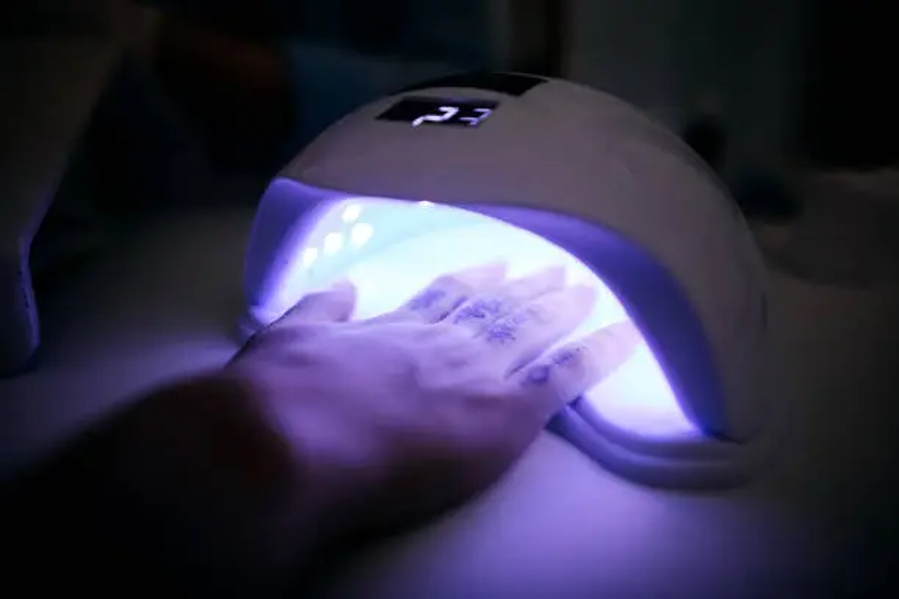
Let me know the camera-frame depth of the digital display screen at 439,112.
0.524 meters, roughly.
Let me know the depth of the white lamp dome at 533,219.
0.475 meters, roughly.
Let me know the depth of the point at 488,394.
0.494 meters, roughly.
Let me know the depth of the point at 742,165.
0.747 meters, roughly.
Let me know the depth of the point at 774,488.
0.492 meters, roughly.
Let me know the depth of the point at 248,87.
0.772 meters, roughly.
